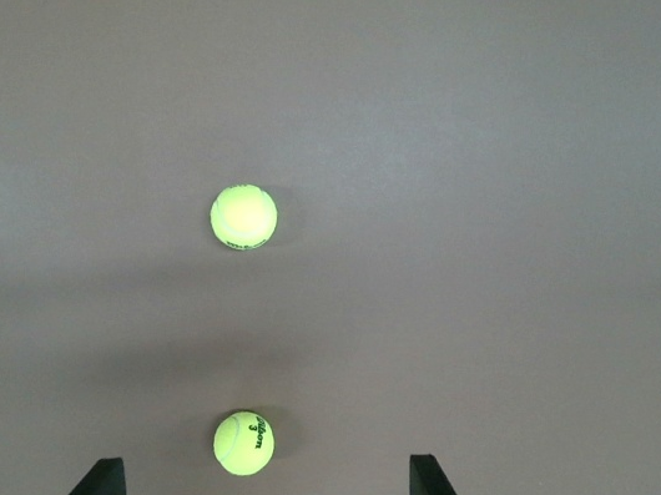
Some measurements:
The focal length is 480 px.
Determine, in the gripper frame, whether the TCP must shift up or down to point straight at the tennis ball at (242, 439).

Down

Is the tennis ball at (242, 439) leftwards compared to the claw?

Yes

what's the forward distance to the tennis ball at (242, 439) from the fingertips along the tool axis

13.4 inches

